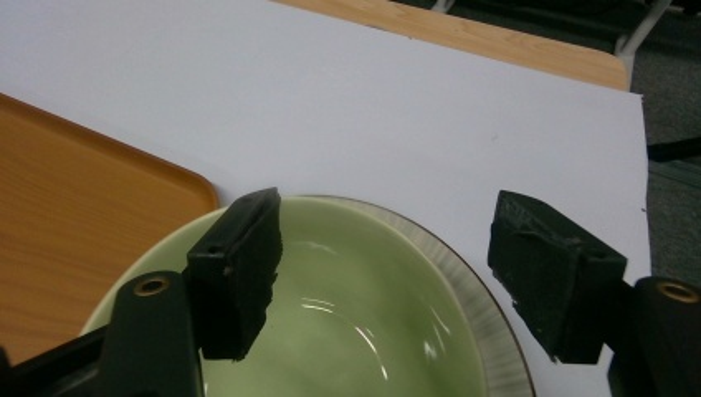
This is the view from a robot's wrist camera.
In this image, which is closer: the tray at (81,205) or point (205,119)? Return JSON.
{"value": "tray at (81,205)"}

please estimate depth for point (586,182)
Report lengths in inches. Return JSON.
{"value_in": 9.3}

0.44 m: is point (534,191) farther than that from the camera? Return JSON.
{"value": false}

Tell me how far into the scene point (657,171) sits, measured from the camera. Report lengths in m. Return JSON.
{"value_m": 1.107}

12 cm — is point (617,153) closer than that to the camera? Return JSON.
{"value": false}

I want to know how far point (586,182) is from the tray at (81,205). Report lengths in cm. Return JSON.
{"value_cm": 32.3}

